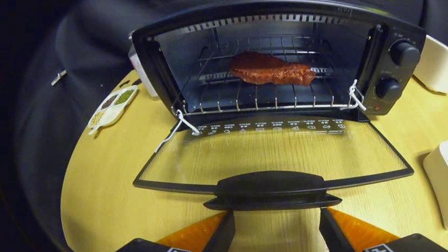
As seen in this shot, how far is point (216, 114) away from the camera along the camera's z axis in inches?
10.60

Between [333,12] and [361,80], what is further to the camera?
[361,80]

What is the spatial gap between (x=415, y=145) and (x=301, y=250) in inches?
9.84

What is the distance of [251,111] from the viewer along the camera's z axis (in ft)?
0.846

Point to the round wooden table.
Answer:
(111, 199)

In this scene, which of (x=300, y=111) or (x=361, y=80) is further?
(x=300, y=111)

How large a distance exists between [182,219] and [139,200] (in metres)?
0.083

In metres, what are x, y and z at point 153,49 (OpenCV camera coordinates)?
(-0.090, -0.102, 0.180)

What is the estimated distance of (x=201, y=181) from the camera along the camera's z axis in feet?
0.709

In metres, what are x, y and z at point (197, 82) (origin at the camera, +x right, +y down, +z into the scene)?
(-0.049, -0.086, 0.297)

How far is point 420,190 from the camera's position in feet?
0.345

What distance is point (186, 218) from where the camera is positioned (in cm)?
18.6

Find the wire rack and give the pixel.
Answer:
[248, 98]

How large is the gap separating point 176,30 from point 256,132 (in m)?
0.186

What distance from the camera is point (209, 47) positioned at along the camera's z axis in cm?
33.3

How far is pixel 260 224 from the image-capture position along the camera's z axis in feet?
0.526

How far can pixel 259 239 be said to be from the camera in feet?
0.487

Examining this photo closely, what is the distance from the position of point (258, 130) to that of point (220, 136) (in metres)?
0.057

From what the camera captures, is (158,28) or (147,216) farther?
(147,216)
